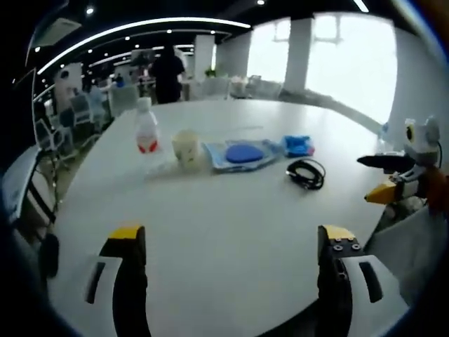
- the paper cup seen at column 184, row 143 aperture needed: 5.4 centimeters
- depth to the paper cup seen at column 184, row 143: 28.9 centimeters
